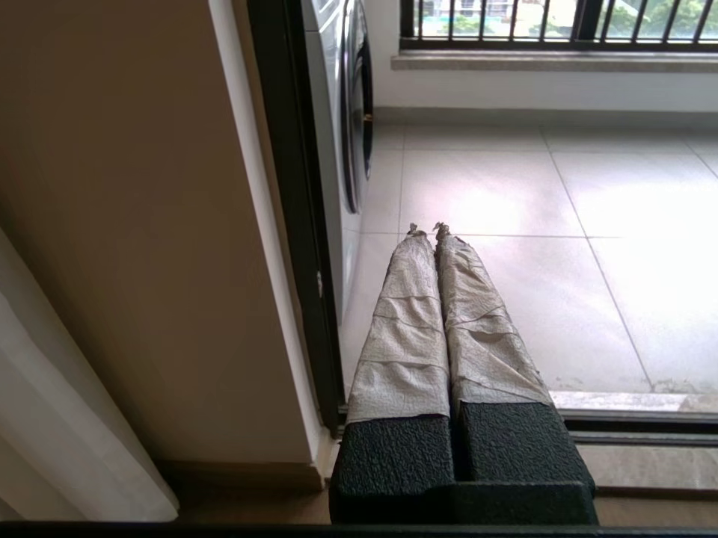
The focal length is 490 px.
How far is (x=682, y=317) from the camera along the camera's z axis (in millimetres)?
1238

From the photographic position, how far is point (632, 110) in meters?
2.060

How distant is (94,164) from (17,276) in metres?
0.139

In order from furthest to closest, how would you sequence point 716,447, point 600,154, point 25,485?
point 600,154, point 716,447, point 25,485

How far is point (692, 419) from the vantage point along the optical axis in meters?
0.946

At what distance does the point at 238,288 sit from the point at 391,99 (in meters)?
1.773

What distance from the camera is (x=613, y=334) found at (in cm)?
121.1

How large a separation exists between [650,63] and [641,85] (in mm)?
94

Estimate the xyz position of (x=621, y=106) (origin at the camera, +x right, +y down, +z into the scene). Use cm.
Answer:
(114.7, -71.1, 204.6)

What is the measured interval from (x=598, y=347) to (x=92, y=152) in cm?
115.8

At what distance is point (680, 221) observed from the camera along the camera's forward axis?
152.6 centimetres

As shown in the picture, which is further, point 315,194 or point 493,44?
point 493,44

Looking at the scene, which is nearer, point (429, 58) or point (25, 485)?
point (25, 485)

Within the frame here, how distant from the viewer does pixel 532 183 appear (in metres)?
1.743

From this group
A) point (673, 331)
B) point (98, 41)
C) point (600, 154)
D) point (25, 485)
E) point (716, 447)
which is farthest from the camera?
point (600, 154)

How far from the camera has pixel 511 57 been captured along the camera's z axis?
1.998 meters

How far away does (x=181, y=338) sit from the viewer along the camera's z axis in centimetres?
64.1

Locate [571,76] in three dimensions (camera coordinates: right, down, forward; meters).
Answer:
(0.897, -0.813, 1.994)

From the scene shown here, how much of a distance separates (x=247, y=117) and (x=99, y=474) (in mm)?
487

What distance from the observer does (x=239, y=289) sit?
1.923 feet

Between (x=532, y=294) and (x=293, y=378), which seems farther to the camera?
(x=532, y=294)

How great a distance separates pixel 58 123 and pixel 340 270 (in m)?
0.660

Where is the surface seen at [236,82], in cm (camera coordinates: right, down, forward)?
(-11.2, -17.2, 45.8)
